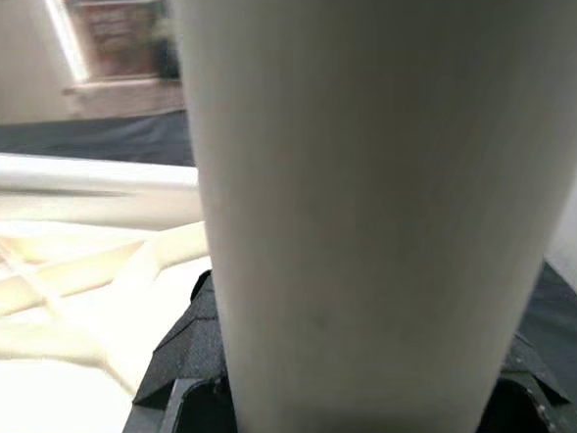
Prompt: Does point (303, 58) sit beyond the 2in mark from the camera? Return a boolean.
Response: false

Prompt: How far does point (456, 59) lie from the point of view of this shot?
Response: 1.4in

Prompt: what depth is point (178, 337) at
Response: 2.7in

